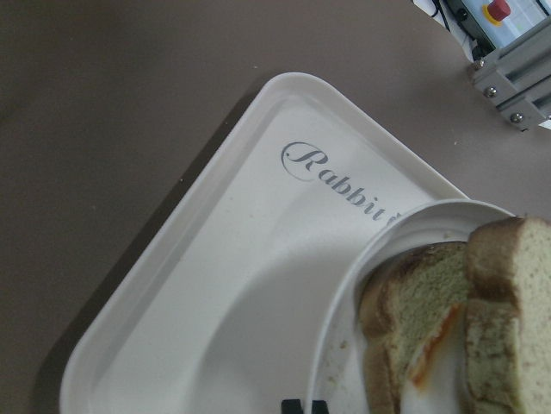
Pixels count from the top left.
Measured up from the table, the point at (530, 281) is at 3.7 inches.
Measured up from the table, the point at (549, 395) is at 3.6 inches.
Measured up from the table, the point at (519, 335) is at 3.5 inches.
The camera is 7.2 inches above the table.
